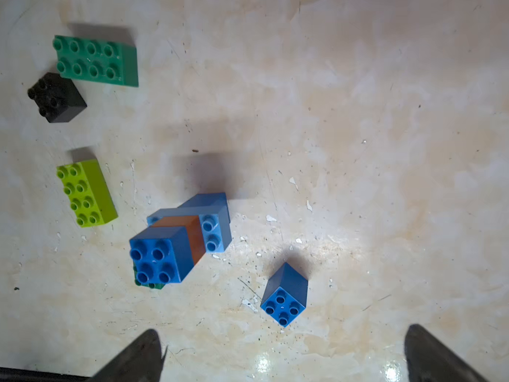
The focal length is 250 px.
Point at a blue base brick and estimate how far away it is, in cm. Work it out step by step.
Position in the image: (283, 304)
Edges: (269, 314), (302, 276)
Span in pixels = sqrt((302 - 269)^2 + (314 - 276)^2) = 50 px
Actual span: about 4.8 cm
Distance = focal length * actual span / span in pixels = 250 * 4.8 / 50 = 24.0 cm
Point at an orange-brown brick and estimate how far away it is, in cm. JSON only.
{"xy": [176, 221], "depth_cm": 18.8}
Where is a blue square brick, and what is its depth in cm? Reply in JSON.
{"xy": [161, 251], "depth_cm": 15.7}
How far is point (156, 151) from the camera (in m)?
0.249
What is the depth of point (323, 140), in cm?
22.0
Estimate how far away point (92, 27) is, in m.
0.224
